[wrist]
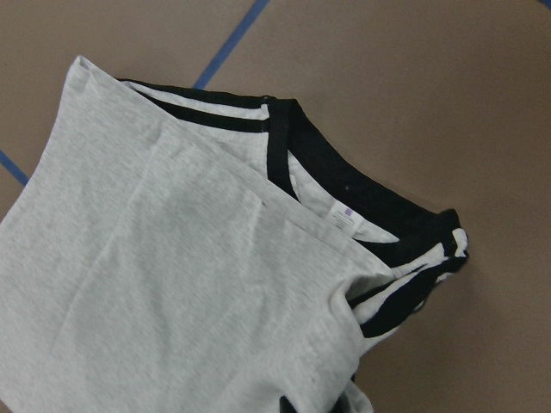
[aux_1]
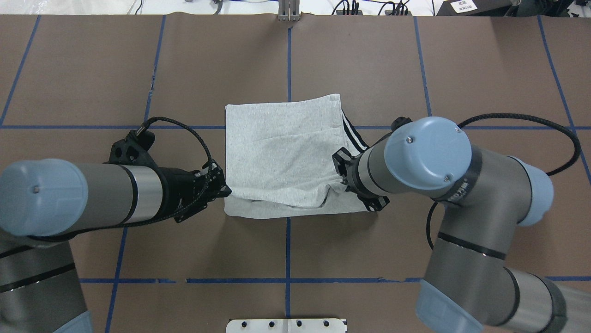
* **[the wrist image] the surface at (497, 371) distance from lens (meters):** 0.290
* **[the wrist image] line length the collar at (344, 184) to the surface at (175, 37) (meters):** 0.203
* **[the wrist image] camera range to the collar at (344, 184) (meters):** 0.316
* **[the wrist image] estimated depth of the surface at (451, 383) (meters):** 0.296
